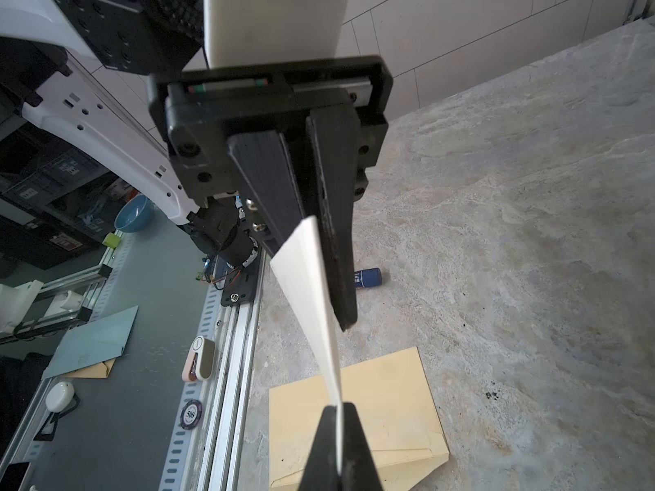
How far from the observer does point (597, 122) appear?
0.41 meters

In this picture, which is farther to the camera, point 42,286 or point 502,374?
point 42,286

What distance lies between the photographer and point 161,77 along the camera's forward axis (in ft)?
0.34

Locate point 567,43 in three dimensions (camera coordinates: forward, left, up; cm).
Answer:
(55.7, -47.2, 36.8)

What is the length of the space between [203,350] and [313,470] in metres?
0.45

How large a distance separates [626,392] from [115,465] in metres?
0.69

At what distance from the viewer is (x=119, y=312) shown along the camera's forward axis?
25.22 inches

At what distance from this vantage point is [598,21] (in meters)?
0.53

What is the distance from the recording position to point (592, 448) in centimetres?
23.6

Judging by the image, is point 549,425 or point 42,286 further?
point 42,286

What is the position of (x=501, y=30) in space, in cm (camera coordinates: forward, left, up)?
(54.7, -33.4, 38.3)

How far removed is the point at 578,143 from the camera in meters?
0.40

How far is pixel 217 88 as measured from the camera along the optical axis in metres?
0.11

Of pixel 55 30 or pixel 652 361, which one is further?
pixel 652 361

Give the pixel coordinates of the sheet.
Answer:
[311,289]

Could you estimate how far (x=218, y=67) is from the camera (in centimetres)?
10.8

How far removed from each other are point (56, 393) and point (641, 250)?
979 mm

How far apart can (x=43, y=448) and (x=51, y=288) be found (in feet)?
1.52
